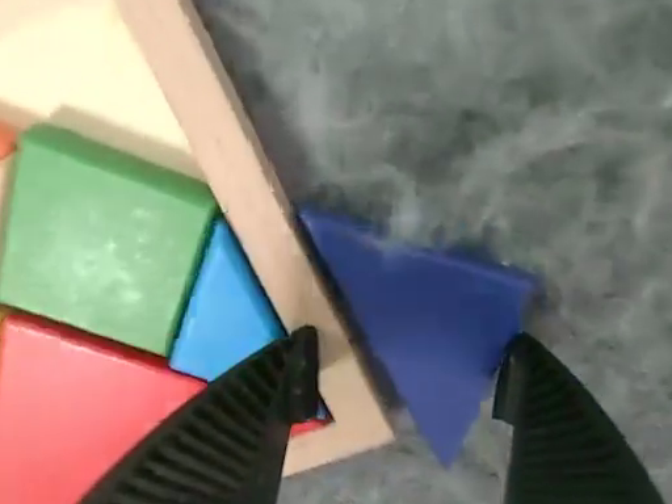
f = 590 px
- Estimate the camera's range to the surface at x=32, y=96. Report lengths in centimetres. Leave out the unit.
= 12.4
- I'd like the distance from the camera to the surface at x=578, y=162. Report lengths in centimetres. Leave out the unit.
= 12.8
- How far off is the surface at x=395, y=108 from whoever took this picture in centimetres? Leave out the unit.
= 12.4
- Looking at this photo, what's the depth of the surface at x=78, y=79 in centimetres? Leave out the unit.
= 12.2
